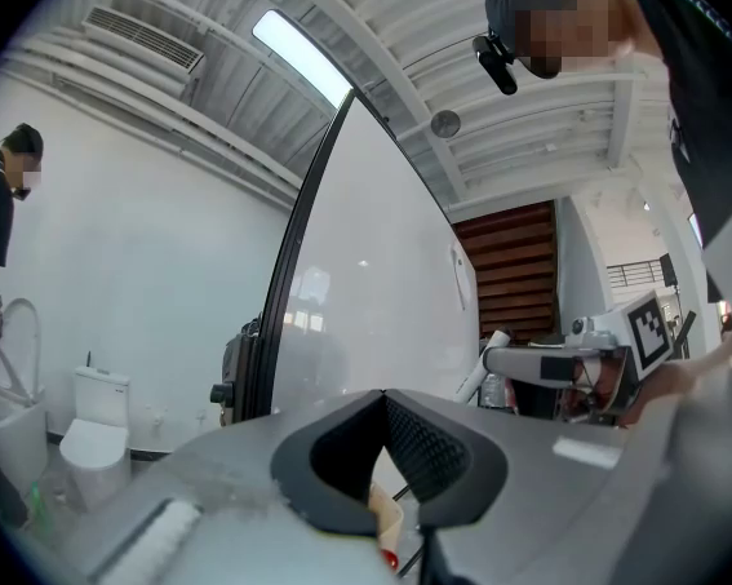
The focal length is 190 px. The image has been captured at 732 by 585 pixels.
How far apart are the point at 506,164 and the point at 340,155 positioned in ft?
6.712

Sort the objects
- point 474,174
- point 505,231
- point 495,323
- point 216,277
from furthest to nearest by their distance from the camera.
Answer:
point 495,323 > point 505,231 > point 474,174 > point 216,277

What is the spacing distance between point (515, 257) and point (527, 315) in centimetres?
98.8

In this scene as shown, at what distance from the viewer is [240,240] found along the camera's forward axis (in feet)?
5.299

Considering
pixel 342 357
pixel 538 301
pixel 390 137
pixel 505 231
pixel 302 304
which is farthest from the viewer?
pixel 538 301

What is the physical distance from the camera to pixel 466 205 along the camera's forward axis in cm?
173.0

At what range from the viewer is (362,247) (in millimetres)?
313

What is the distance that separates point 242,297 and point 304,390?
1753 millimetres

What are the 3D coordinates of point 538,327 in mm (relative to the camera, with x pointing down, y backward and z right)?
(539, -2283, 2564)

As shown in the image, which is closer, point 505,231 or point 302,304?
point 302,304

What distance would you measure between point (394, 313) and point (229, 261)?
1752 millimetres

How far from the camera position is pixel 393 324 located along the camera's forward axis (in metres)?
0.362

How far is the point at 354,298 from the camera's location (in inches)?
11.29

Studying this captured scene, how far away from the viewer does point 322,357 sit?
0.232m

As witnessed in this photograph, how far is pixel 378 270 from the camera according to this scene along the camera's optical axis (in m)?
0.342

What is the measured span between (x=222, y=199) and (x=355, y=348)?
200.1 cm

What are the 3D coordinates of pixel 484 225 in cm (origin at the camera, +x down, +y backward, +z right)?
(-77.6, -195.6, 137.0)

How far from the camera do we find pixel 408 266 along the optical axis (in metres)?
0.435

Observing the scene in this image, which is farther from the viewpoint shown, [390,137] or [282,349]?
[390,137]

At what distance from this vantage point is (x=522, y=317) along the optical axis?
235.8 centimetres

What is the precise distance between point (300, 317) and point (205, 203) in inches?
76.43

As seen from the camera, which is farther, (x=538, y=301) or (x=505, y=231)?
(x=538, y=301)

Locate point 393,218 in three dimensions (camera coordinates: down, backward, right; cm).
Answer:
(-16.0, -40.2, 5.8)
